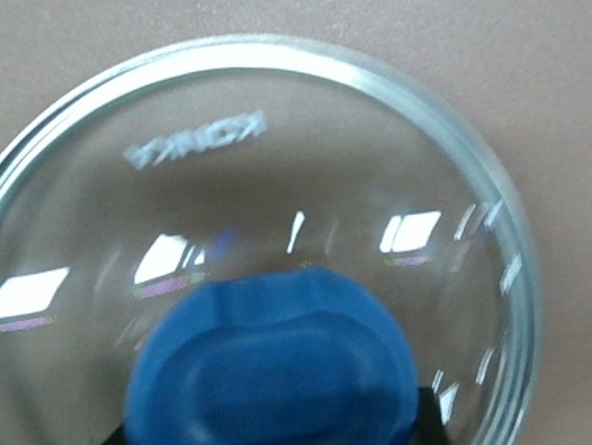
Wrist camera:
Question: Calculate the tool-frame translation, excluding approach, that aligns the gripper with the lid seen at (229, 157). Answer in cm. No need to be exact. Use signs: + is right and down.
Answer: -2, -7

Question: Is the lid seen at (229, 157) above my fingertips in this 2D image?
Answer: yes

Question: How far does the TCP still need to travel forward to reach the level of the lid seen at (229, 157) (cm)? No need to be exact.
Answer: 2

